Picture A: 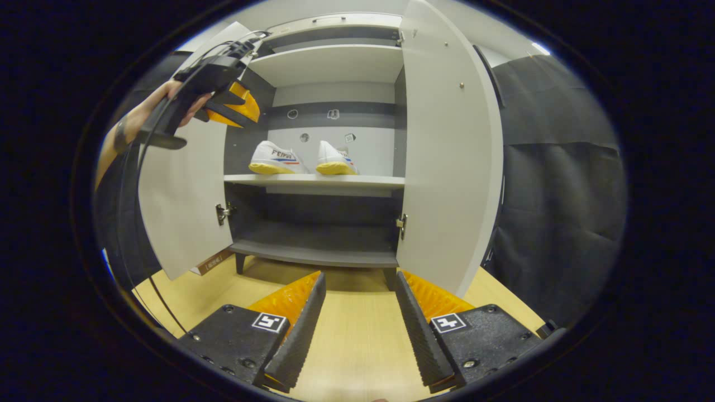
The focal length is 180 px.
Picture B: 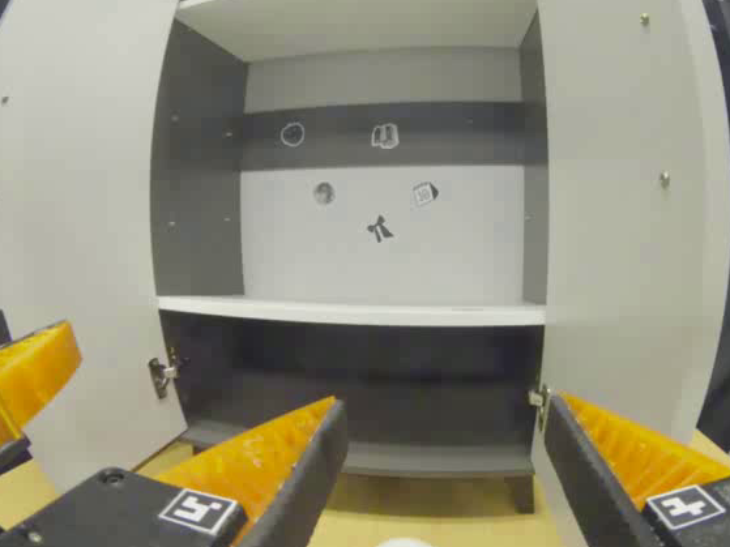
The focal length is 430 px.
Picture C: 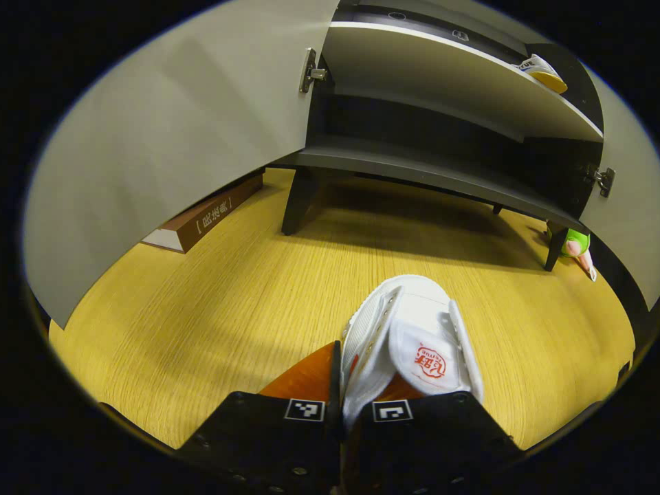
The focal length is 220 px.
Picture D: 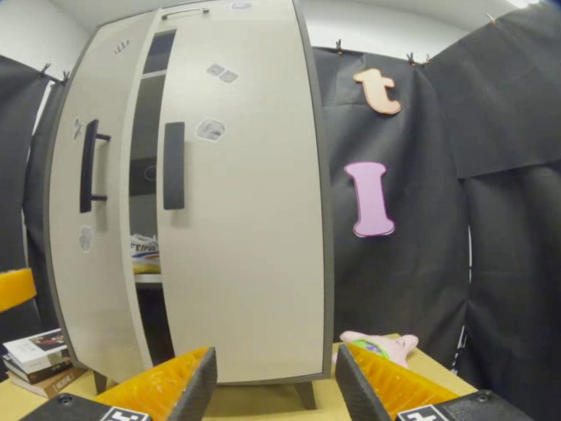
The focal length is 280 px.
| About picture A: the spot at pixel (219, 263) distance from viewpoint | 17.7 in |
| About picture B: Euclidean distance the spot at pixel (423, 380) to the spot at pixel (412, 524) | 10.9 in |
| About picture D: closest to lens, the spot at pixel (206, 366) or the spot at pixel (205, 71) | the spot at pixel (206, 366) |
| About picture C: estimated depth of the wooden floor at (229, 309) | 7.3 in |
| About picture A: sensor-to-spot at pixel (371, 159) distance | 24.3 in |
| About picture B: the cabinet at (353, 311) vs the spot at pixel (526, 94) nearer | the cabinet at (353, 311) |
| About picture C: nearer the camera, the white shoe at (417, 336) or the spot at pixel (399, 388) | the spot at pixel (399, 388) |
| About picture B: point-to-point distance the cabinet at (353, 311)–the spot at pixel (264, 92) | 20.5 in |
